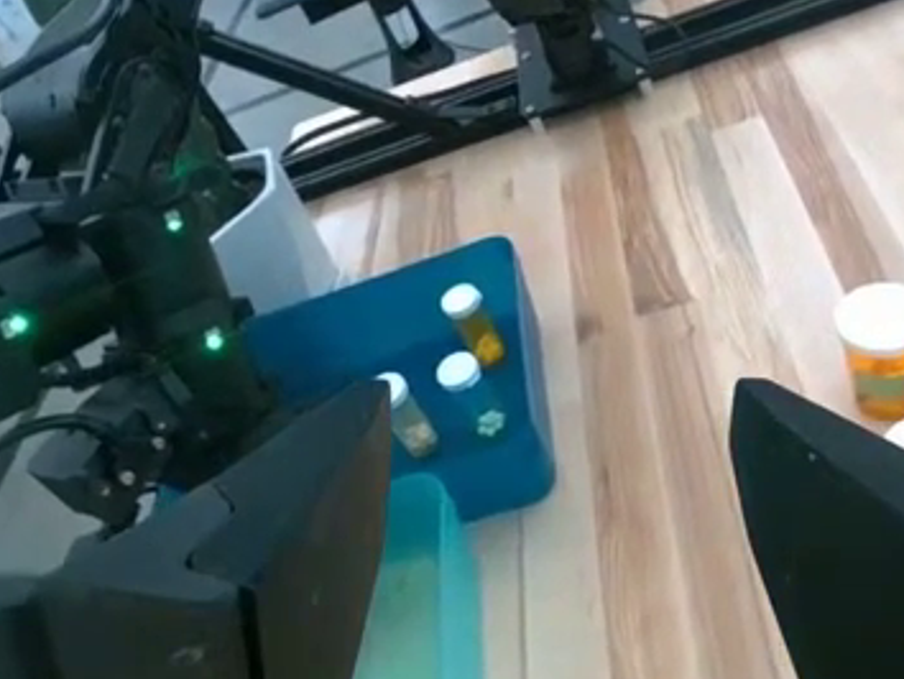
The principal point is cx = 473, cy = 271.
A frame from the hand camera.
**Give the vector from the gripper fingertips to the bottle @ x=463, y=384 in mm, in the camera frame with x right, y down, z forward.**
(-22, 49, 401)

**Find the orange vial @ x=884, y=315 in the camera frame (x right, y down, z forward) and report its coordinates in mm.**
(204, 21, 417)

